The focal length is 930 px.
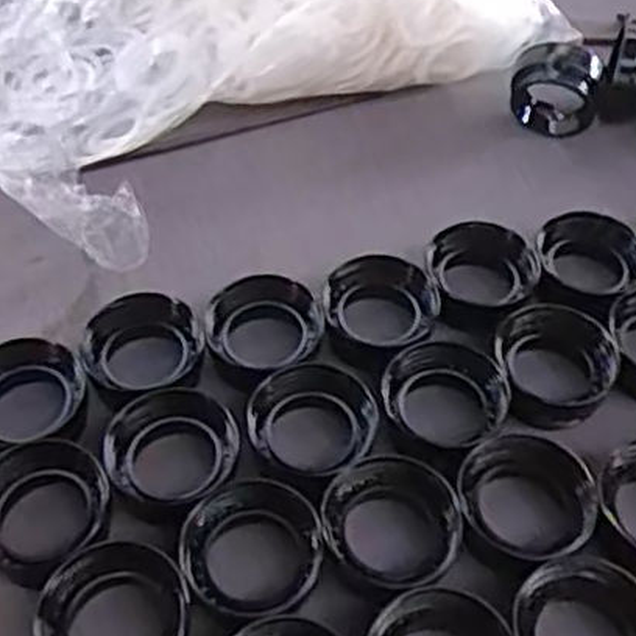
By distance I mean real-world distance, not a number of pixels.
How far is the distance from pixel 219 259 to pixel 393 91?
0.20m

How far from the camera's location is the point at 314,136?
669mm

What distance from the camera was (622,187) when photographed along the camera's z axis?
638mm

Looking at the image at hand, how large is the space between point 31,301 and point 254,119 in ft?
0.72

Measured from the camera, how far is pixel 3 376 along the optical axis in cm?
52.9

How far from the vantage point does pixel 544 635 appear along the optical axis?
1.455 feet

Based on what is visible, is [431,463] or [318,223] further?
[318,223]

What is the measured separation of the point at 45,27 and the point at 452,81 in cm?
29.4

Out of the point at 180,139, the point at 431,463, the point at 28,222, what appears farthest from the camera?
the point at 180,139

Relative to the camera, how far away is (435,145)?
25.98 inches

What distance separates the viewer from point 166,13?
0.66 meters

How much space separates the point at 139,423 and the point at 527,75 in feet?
1.16

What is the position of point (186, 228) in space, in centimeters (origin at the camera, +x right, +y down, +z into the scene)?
(-8.7, -5.9, 60.8)

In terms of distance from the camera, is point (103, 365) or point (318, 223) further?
point (318, 223)

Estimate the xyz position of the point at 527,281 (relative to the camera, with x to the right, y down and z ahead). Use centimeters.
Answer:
(12.6, -2.2, 55.9)

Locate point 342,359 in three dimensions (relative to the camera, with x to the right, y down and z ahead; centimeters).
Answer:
(1.4, 2.3, 52.5)

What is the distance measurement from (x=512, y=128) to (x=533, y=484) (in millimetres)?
287

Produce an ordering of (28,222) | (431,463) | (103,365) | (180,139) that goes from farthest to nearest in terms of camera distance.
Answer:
(180,139), (28,222), (103,365), (431,463)

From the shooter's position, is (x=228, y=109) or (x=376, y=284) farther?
(x=228, y=109)

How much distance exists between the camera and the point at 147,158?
2.146 ft

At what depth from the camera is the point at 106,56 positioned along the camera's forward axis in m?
0.70

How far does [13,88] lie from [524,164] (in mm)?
369

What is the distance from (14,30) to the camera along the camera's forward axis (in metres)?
0.56
